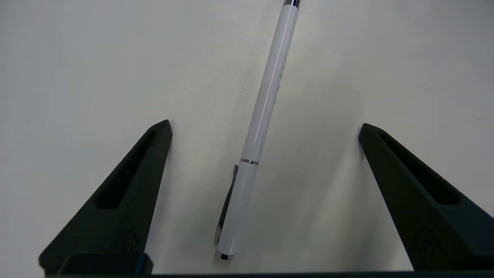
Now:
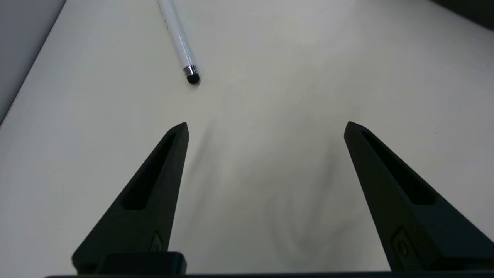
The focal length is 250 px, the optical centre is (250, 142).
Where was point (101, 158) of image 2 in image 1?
[44, 135]
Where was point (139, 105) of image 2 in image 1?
[101, 65]
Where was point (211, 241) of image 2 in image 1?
[197, 248]
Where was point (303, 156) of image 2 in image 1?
[319, 139]
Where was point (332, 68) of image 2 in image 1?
[357, 29]
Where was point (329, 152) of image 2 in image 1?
[351, 135]
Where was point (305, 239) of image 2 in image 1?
[318, 245]
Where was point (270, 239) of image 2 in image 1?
[275, 245]
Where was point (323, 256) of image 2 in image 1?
[341, 265]
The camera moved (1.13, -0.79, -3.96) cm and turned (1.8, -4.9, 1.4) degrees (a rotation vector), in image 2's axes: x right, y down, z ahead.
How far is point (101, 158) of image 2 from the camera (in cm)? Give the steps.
In image 1: (44, 135)
Lens distortion: small
Corrected for the turn = (44, 135) rotated by (-1.8, 4.9, -1.4) degrees = (78, 148)
Disparity in x = 78 − 101 = -23 px
Pixels from centre = 78 − 250 = -172 px
Depth = (focal length × move right − pixels from centre × move ahead) ÷ disparity = (250 × 1.13 − (-172) × (-3.96)) ÷ (-23) = (282.5 − 681.12) ÷ (-23) = -398.62 ÷ (-23) = 17.3 cm
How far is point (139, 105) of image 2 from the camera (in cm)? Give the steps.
In image 1: (101, 65)
Lens distortion: small
Corrected for the turn = (101, 65) rotated by (-1.8, 4.9, -1.4) degrees = (128, 80)
Disparity in y = 80 − 105 = -25 px
Pixels from centre = 80 − 142 = -62 px
Depth = (focal length × move down − pixels from centre × move ahead) ÷ disparity = (250 × (-0.79) − (-62) × (-3.96)) ÷ (-25) = (-197.5 − 245.52) ÷ (-25) = -443.02 ÷ (-25) = 17.7 cm
